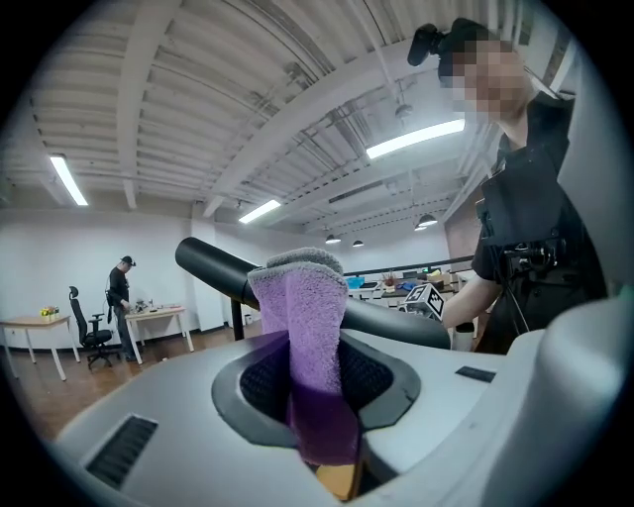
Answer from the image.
If I'm looking through this camera, how far away is the point at x=271, y=191? Round it.
I'd say 309cm.
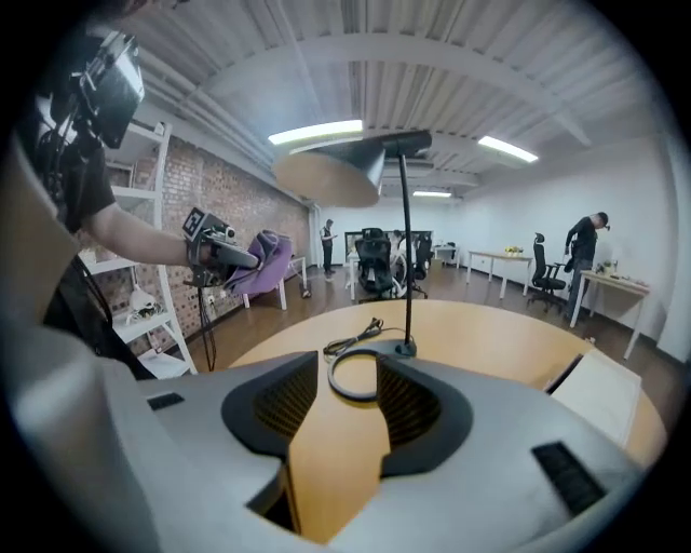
If I'm looking through this camera, how far away is the point at x=487, y=187? Round it.
I'd say 311cm.
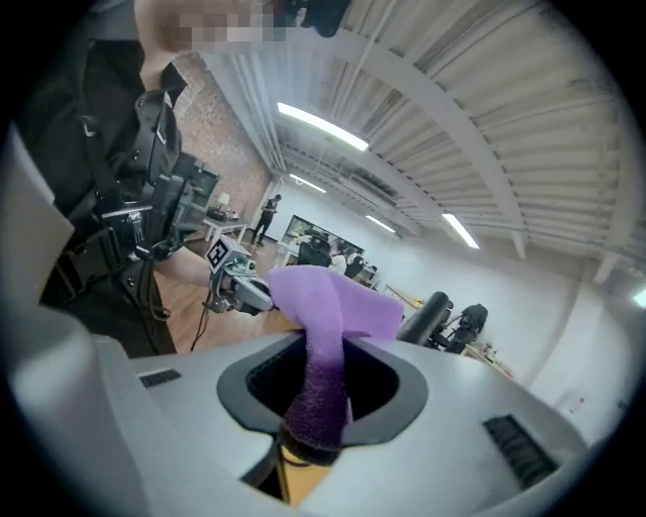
If I'm looking through this camera, how far away is the point at x=332, y=172? Round it.
I'd say 361cm.
